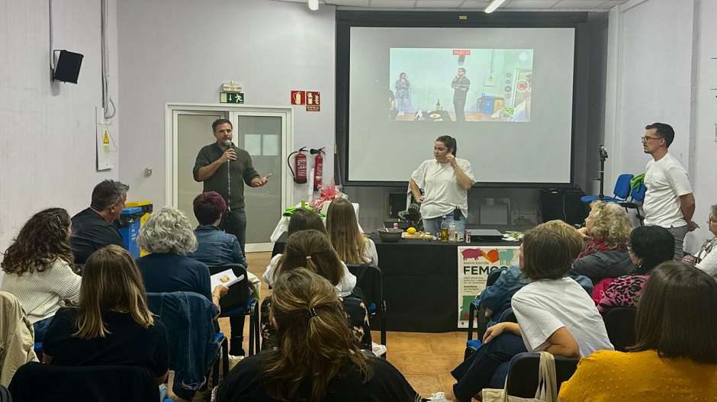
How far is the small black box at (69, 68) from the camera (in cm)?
593.0
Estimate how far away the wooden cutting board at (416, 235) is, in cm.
523.0
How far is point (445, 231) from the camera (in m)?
5.074
